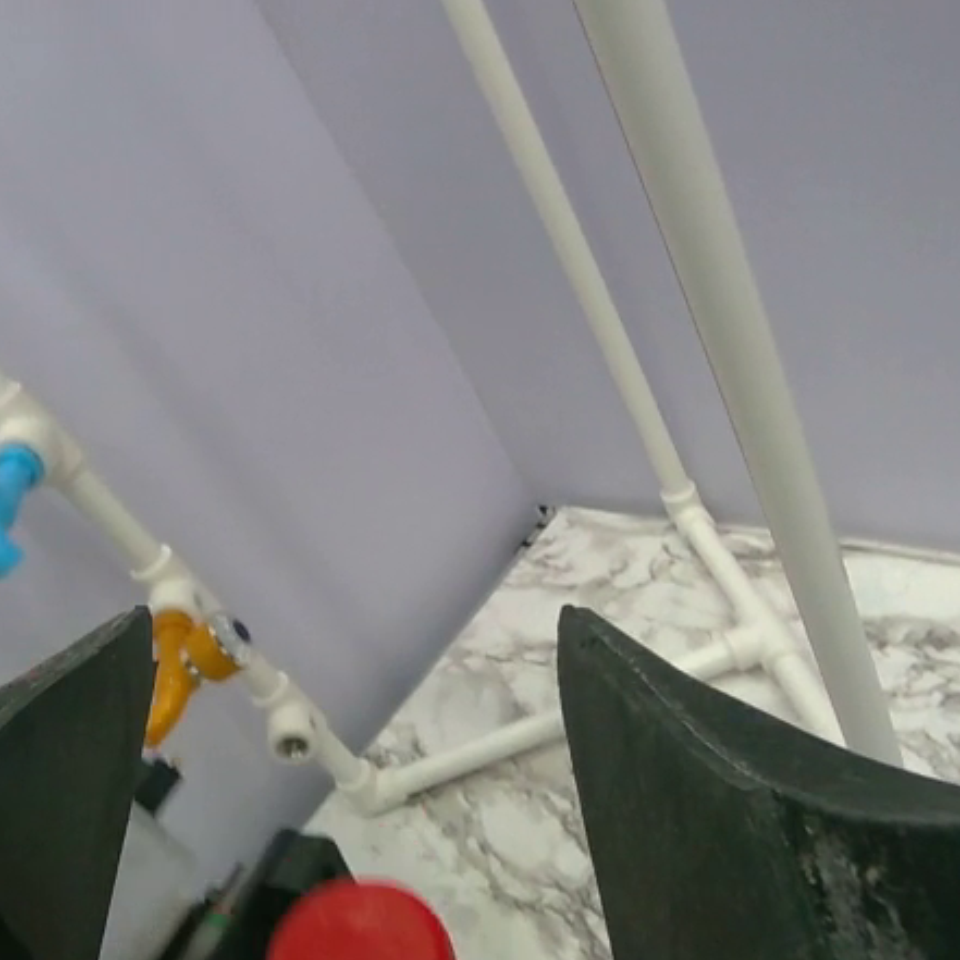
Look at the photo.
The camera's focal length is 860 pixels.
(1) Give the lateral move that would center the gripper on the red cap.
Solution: 0.2 cm to the right
